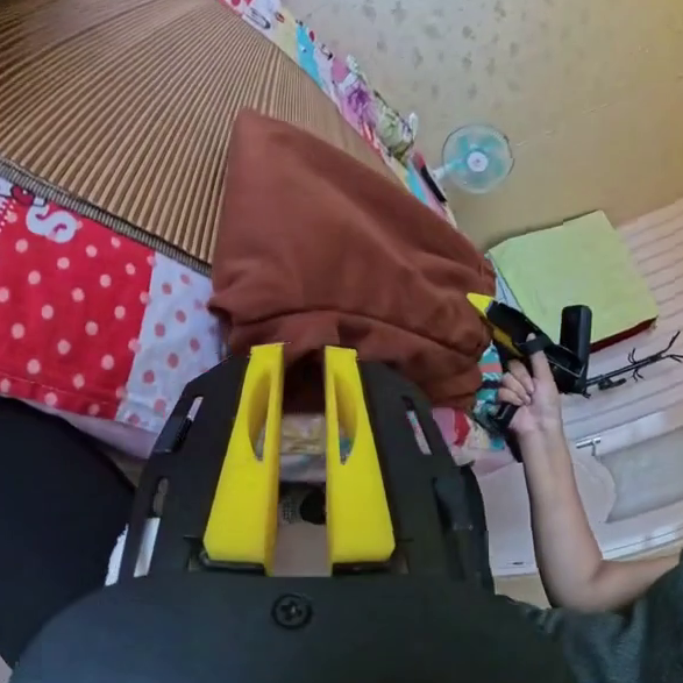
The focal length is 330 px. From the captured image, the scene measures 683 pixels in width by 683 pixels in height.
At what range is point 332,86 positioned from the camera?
1.072 m

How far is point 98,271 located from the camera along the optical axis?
0.593ft

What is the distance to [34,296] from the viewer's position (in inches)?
5.56

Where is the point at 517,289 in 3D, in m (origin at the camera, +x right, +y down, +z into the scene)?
(1.422, -0.426, 2.451)

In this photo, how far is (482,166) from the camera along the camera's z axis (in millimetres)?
1642

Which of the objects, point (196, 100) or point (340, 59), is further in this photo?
point (340, 59)

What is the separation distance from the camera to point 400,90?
59.65 inches

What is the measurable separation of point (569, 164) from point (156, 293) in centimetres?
283.1

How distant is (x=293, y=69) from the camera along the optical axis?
738mm

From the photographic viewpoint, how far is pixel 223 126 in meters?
0.368

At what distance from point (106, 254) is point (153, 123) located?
0.181 m

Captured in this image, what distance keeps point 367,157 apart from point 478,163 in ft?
3.548

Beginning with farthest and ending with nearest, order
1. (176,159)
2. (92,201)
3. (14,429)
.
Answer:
(176,159) > (92,201) > (14,429)

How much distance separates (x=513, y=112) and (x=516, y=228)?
108.6 centimetres

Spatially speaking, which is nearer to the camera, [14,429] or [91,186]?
[14,429]

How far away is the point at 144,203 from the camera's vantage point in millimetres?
230

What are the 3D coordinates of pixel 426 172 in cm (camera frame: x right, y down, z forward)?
(50.4, -96.8, 174.0)

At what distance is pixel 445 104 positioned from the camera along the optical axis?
62.86 inches

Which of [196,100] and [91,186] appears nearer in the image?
[91,186]

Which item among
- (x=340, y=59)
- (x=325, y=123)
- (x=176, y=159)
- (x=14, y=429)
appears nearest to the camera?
(x=14, y=429)

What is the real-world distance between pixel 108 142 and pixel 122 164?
0.028 metres

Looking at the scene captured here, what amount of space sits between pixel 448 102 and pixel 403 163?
0.672 metres

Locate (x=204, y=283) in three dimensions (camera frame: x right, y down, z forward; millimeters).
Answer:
(-114, -50, 256)
